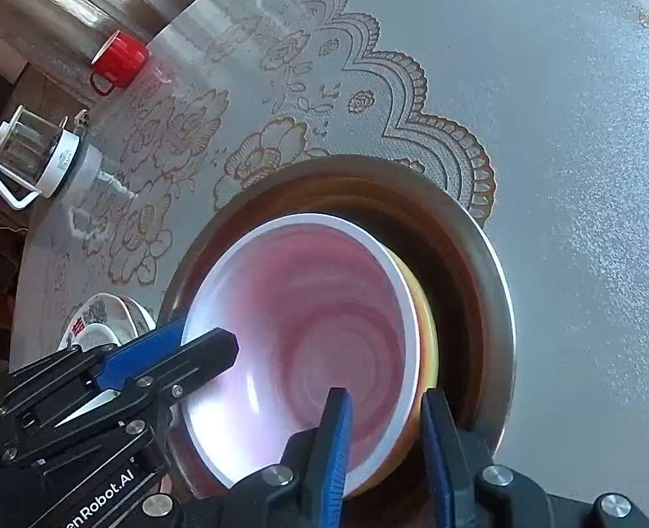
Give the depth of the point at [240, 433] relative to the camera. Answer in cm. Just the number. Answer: 16
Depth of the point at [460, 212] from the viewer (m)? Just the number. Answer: 0.13
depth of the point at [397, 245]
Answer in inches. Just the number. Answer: 6
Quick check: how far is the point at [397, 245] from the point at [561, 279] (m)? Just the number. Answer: 0.08
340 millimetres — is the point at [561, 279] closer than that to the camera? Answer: yes
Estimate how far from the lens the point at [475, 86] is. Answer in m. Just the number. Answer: 0.21
